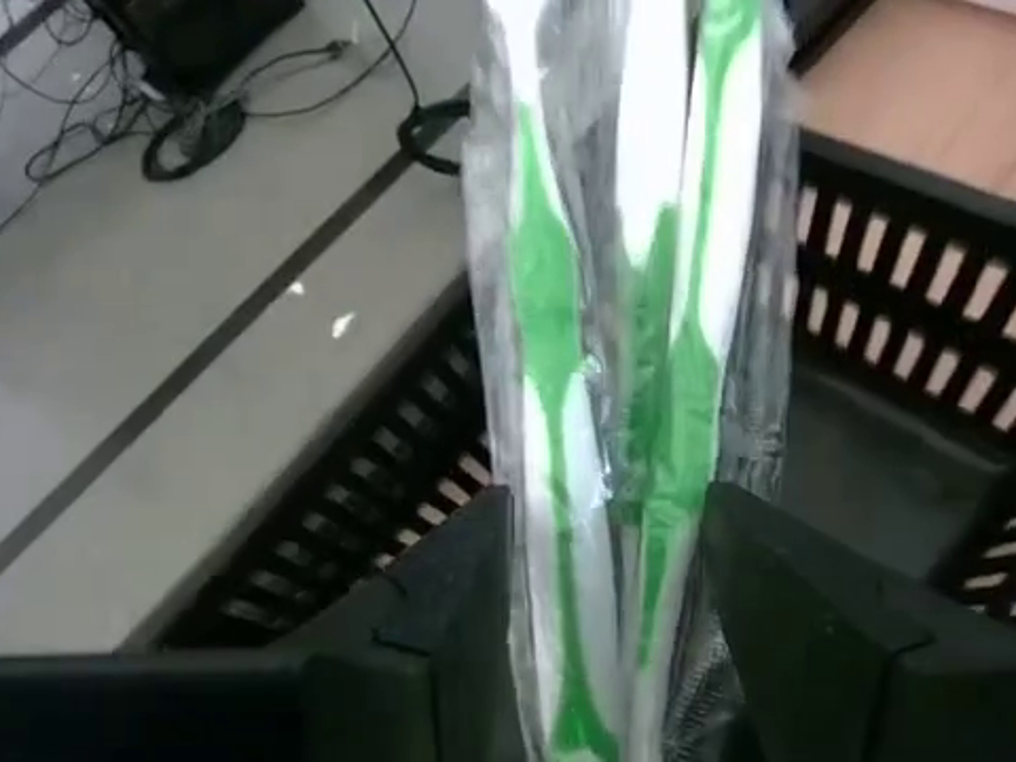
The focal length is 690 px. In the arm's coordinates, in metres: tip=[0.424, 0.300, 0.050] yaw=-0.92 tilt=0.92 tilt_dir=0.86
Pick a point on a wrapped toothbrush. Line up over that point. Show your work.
Wrapped toothbrush: pixel (600, 487)
Where the gripper would land: (604, 507)
Gap right in the picture ~ 0.000 m
Gap up in the picture ~ 0.002 m
Picture right, in the arm's axes = (cos(yaw), sin(yaw)) = (cos(-0.92), sin(-0.92)) = (0.606, -0.796)
Picture up, in the arm's axes = (-sin(yaw), cos(yaw)) = (0.796, 0.606)
Move = gap right * picture right + gap up * picture up = 0.000 * (0.606, -0.796) + 0.002 * (0.796, 0.606) = (0.002, 0.001) m
Target = tip + move = (0.424, 0.300) + (0.002, 0.001) = (0.426, 0.301) m
Length of the move = sqrt(0.002**2 + 0.001**2) = 0.002 m
Lined up already (within 0.02 m)? 0.002 < 0.02, so yes
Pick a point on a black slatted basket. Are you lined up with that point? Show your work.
Black slatted basket: pixel (959, 318)
Where the gripper would land: (604, 507)
Gap right in the picture ~ 0.064 m
Gap up in the picture ~ 0.033 m
Picture right, in the arm's axes = (cos(yaw), sin(yaw)) = (cos(-0.92), sin(-0.92)) = (0.606, -0.796)
Picture up, in the arm's axes = (-sin(yaw), cos(yaw)) = (0.796, 0.606)
Move = gap right * picture right + gap up * picture up = 0.064 * (0.606, -0.796) + 0.033 * (0.796, 0.606) = (0.065, -0.031) m
Target = tip + move = (0.424, 0.300) + (0.065, -0.031) = (0.489, 0.269) m
Length of the move = sqrt(0.065**2 + (-0.031)**2) = 0.072 m
Lined up (within 0.02 m)? 0.072 >= 0.02, so no
